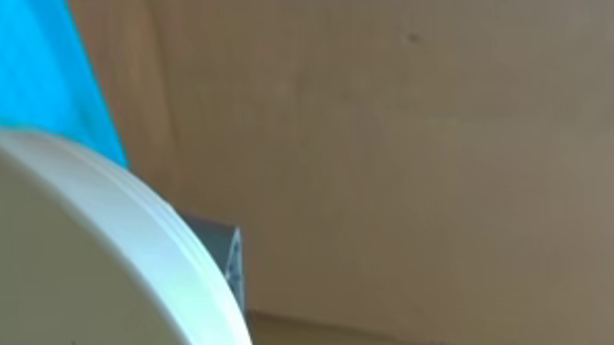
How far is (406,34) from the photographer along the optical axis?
622 millimetres

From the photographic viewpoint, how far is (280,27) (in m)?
0.641

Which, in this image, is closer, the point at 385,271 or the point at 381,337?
the point at 385,271

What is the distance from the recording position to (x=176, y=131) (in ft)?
2.615

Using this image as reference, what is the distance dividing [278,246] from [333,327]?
327 mm

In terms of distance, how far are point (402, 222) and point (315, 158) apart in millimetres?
170

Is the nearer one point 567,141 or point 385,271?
point 567,141

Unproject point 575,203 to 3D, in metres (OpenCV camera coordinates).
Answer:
(0.308, 0.038, 0.794)

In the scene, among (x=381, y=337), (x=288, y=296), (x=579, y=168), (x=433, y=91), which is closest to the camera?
(x=433, y=91)

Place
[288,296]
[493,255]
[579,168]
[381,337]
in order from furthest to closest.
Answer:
[381,337], [288,296], [493,255], [579,168]

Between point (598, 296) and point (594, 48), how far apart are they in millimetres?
499

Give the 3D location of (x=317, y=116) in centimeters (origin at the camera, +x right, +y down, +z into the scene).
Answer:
(1.0, -5.8, 74.0)

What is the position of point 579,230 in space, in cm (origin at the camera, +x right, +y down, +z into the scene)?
(33.1, 7.3, 83.8)

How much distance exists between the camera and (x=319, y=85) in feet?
2.290

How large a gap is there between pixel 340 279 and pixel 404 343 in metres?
0.264

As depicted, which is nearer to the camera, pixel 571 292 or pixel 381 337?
pixel 571 292

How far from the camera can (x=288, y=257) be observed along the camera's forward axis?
1040mm

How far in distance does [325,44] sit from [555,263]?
480mm

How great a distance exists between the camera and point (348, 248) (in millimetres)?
982

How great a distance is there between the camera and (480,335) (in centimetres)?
116.9

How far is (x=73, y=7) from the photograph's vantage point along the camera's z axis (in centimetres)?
45.0

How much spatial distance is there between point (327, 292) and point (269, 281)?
100 millimetres

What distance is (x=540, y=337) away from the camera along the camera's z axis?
1.133 metres
